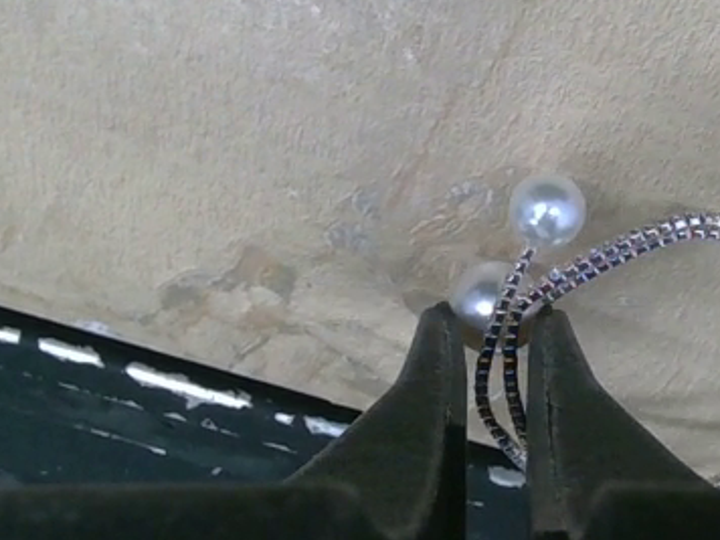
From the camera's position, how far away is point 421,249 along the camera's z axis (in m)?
0.16

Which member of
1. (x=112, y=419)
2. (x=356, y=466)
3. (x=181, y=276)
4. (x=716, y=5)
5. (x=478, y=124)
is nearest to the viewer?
(x=356, y=466)

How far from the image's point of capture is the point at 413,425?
9.4 cm

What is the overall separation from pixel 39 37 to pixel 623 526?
0.15 metres

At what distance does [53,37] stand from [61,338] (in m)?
0.06

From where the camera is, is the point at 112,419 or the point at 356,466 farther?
the point at 112,419

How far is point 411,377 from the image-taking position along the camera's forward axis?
0.11 m

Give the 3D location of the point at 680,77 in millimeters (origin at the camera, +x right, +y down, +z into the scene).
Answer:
(49, -29, 127)

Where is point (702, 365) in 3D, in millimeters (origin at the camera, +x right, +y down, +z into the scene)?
(62, 17, 153)

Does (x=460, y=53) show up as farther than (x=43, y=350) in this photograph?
No

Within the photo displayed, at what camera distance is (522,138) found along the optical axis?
5.52 inches

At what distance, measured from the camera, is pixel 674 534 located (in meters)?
0.03

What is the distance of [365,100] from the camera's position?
0.14 metres

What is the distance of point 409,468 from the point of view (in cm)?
8.2

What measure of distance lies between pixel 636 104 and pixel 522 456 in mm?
70

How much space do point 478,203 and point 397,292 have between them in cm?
2.5

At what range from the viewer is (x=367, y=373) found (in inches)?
6.88
